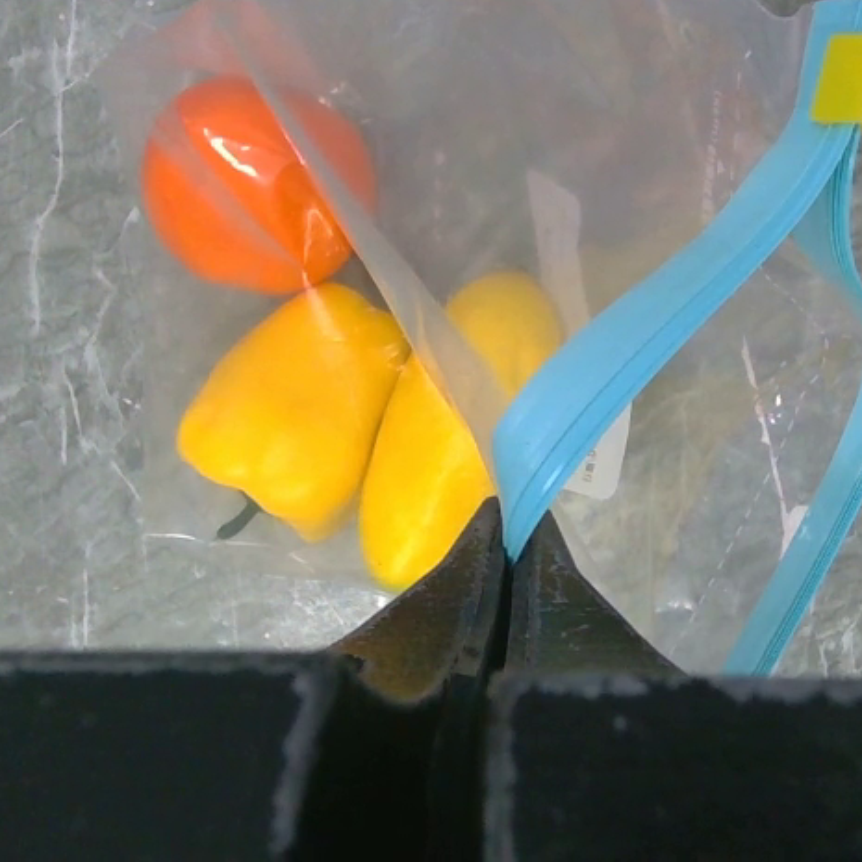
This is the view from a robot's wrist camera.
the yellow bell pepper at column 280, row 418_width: 6 centimetres
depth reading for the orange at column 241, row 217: 26 centimetres
